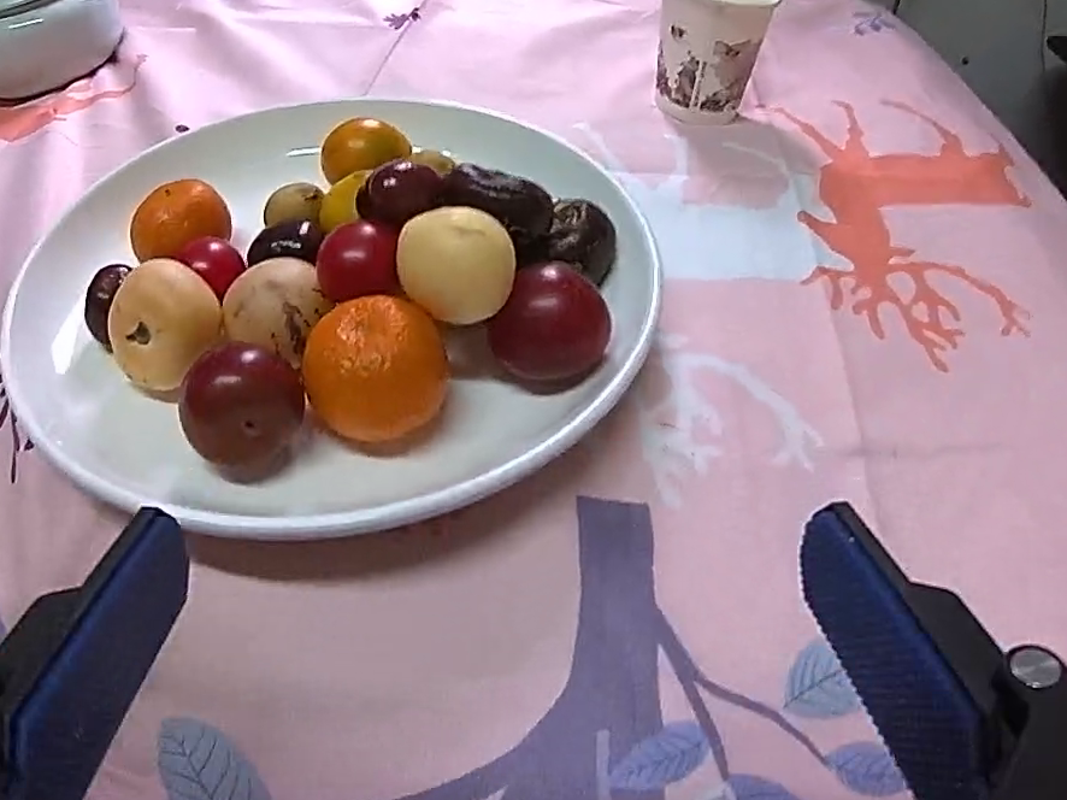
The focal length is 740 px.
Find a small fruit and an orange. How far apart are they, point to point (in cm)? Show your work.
Small fruit: pixel (458, 258), depth ~ 22.5 cm
Orange: pixel (377, 366), depth ~ 21.7 cm
Gap in the image plane ~ 4.0 cm
Depth gap = 22.5 - 21.7 = 0.8 cm
Total distance = sqrt(gap in the image plane**2 + depth gap**2) = sqrt(4.0**2 + 0.8**2) = 4.1 cm
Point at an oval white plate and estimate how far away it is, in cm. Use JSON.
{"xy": [110, 437], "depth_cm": 22.9}
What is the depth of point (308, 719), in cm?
17.0
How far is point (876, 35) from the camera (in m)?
0.529
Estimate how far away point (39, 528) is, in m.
0.206
